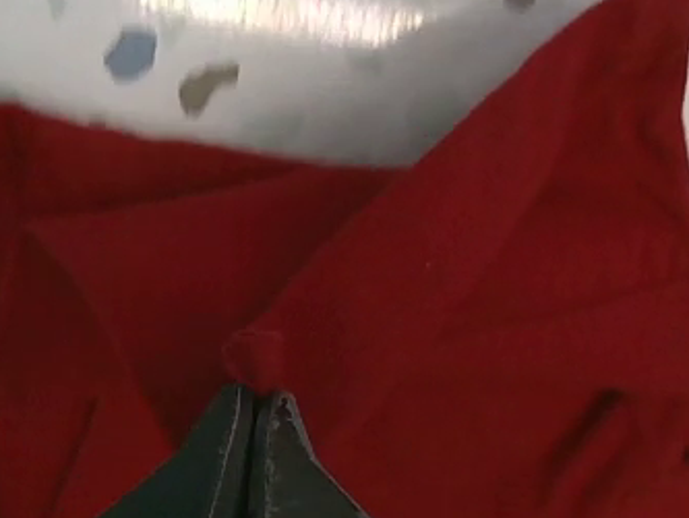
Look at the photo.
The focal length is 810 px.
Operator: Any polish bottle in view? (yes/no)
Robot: No
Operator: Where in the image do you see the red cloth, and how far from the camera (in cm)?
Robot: (257,353), 15.6 cm
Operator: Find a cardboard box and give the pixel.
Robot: I can't spot any cardboard box.
